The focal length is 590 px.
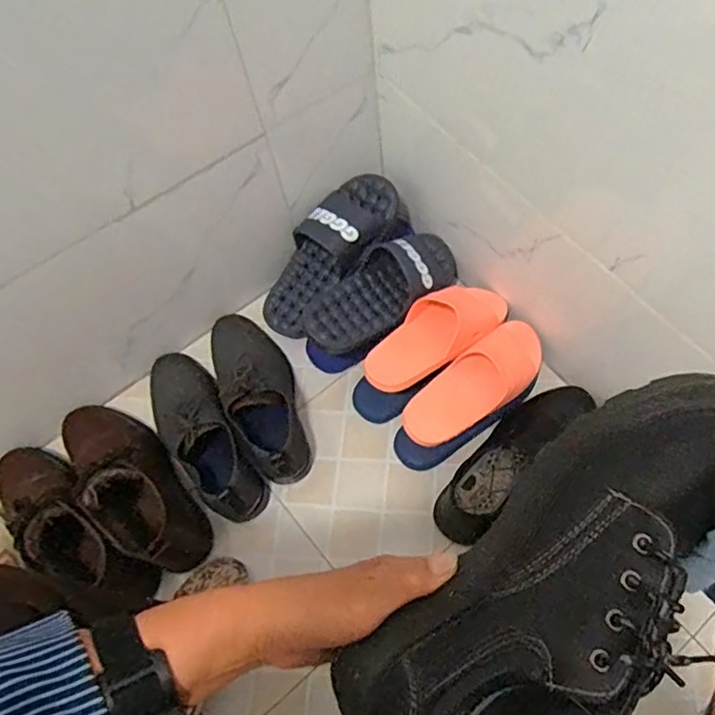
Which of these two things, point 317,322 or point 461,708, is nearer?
point 461,708

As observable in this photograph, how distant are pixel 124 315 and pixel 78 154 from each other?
247mm

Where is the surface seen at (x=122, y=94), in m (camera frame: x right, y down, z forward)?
(-0.221, -0.253, 0.632)

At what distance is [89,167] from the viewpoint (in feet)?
2.183

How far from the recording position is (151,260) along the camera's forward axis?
808mm

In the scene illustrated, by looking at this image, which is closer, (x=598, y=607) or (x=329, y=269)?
(x=598, y=607)

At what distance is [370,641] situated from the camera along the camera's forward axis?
31.9 cm

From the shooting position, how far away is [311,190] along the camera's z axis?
2.903ft

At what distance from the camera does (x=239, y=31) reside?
2.132 ft

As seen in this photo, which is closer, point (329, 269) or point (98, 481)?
point (98, 481)

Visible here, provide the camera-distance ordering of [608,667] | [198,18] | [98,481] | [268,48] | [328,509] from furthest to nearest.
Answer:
[328,509] → [98,481] → [268,48] → [198,18] → [608,667]

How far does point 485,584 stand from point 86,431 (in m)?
0.721

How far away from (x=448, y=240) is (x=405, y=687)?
2.351 ft

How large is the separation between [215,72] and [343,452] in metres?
0.494

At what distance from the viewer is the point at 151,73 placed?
63.2cm

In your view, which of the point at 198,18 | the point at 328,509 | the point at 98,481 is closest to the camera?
the point at 198,18

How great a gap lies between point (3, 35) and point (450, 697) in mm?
603

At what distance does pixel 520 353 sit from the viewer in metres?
0.790

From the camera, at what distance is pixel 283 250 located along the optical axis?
933 millimetres

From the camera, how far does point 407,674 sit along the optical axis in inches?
11.60

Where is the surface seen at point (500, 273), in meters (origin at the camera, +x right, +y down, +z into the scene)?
(0.220, -0.127, 0.882)

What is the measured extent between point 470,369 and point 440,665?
0.504 meters

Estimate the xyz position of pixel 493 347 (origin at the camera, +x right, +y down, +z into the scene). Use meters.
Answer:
(0.185, -0.012, 0.778)
